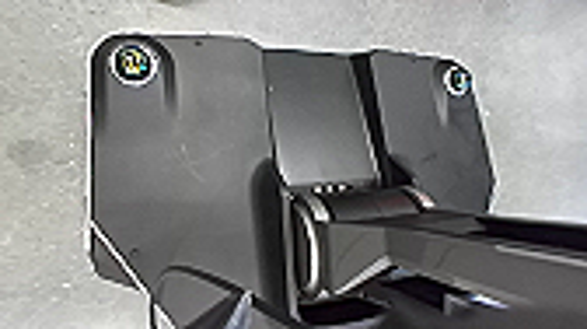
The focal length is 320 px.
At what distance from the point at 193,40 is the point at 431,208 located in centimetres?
39.6

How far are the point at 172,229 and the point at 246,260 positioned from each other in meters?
0.099

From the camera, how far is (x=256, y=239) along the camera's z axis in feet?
1.350

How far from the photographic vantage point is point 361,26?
0.894m

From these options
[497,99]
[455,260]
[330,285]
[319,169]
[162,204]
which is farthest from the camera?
[497,99]

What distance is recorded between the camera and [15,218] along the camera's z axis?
23.52 inches

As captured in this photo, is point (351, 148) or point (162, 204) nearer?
point (162, 204)

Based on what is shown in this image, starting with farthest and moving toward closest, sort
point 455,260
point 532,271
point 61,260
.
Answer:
1. point 61,260
2. point 455,260
3. point 532,271

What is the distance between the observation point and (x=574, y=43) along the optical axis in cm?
123.5

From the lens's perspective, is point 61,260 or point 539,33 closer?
point 61,260

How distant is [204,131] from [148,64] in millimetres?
110

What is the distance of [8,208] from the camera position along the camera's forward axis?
23.41 inches

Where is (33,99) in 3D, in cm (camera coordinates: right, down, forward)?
(-50.6, -12.6, 61.5)

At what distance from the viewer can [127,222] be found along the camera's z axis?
1.253 ft

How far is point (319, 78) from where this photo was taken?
55.7 centimetres

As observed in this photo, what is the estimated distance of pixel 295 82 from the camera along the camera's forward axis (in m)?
0.537

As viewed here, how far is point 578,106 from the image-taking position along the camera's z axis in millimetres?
1206

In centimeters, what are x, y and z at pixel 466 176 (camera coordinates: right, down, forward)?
(30.8, 2.2, 56.5)

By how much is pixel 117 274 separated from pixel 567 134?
4.853ft

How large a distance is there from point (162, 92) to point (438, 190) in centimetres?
45.6

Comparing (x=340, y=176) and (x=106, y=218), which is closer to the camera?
(x=106, y=218)

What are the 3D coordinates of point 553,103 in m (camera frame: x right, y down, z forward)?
(0.953, -0.224, 1.158)

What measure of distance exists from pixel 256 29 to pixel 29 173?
569 millimetres
